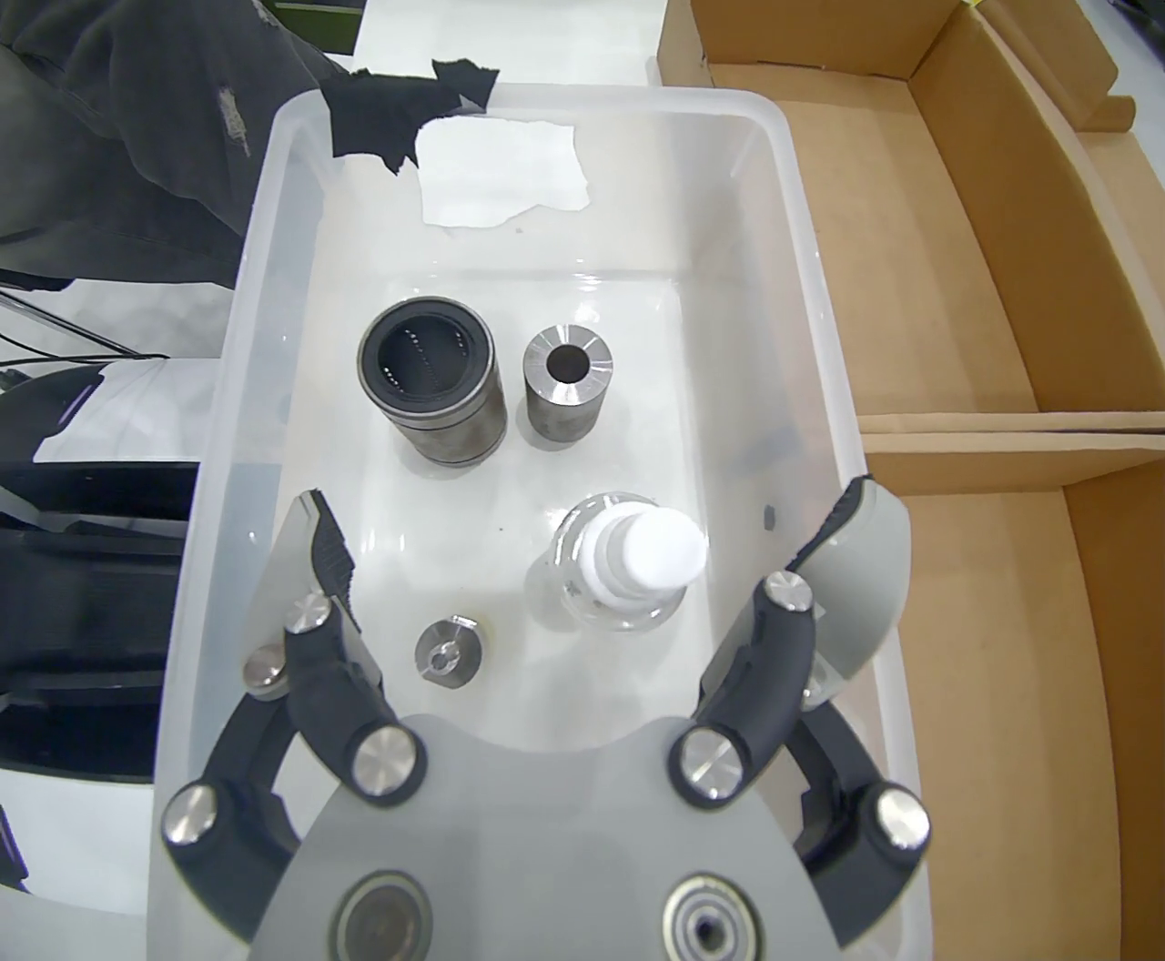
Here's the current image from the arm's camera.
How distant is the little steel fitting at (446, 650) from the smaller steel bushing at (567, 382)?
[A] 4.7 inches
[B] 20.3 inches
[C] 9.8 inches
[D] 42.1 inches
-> A
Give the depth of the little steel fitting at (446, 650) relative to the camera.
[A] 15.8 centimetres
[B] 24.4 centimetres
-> A
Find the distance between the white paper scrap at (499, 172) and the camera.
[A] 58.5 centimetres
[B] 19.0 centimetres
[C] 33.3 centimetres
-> B
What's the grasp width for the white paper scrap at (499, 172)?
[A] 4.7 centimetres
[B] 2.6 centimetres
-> A
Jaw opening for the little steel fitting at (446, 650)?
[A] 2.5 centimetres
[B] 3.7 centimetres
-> A
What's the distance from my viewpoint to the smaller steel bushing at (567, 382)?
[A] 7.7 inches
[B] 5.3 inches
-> A
